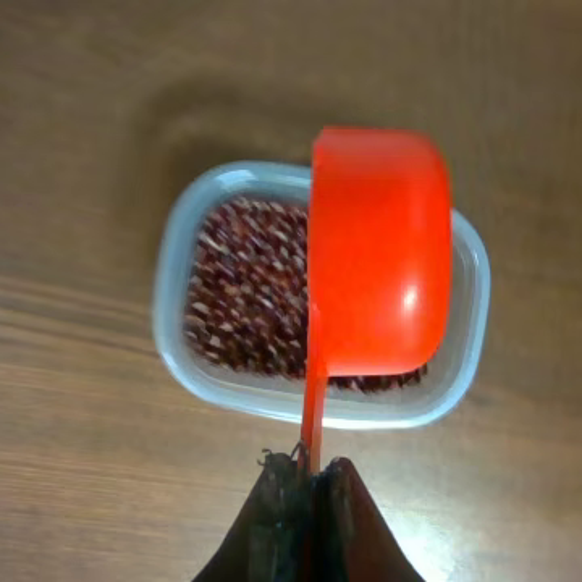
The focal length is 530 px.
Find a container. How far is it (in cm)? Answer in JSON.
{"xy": [408, 406], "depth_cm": 26.6}
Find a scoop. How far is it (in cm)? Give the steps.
Pixel: (379, 196)
Edges: (309, 299), (446, 304)
Size in the image = √((446 − 309)² + (304 − 299)²) = 137 px
True size ≈ 2.6 cm
Depth = focal length × true size / size in the image = 530 × 2.6 / 137 = 10.1 cm
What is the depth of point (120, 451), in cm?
30.5
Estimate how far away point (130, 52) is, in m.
0.305
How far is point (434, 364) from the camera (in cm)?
28.6
